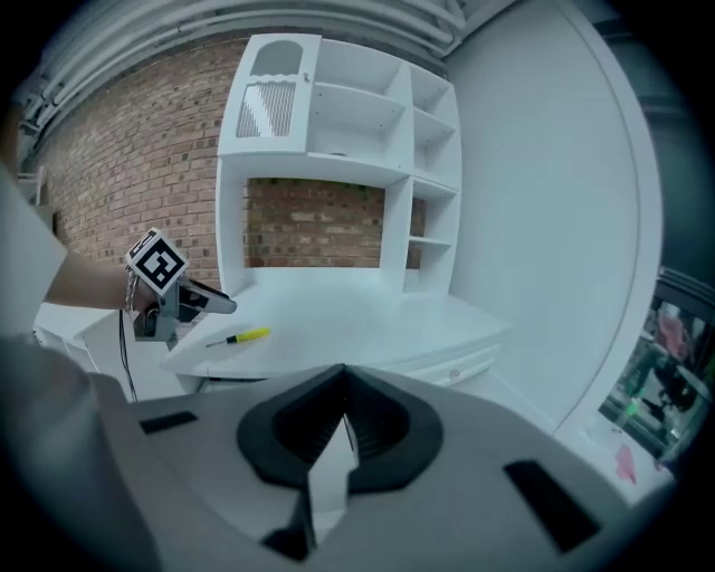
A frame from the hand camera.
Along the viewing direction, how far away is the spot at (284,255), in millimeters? 816 mm.
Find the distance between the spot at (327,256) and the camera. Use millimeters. 878 mm.
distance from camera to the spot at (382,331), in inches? 16.7 in.
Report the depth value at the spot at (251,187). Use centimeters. 67.6 cm.
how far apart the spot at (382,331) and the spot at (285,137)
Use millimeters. 657 mm.
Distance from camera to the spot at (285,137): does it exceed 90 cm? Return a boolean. False
